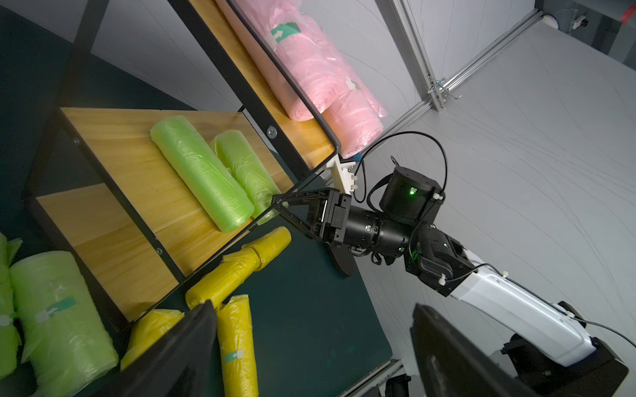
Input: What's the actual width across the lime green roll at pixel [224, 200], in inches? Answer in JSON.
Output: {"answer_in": 1.8}
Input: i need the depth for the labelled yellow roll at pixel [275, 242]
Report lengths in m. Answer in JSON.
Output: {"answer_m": 0.531}
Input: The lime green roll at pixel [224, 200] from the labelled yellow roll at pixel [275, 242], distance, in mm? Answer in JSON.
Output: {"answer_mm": 290}
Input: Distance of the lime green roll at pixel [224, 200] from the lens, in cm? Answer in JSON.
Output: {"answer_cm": 26.0}
